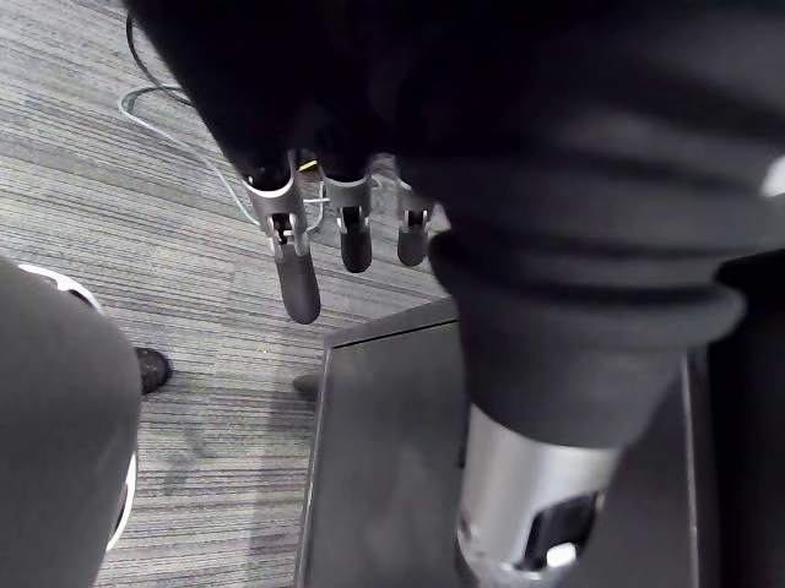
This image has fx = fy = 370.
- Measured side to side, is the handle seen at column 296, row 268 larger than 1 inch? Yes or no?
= no
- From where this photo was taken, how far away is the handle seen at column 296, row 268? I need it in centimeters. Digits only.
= 15.1
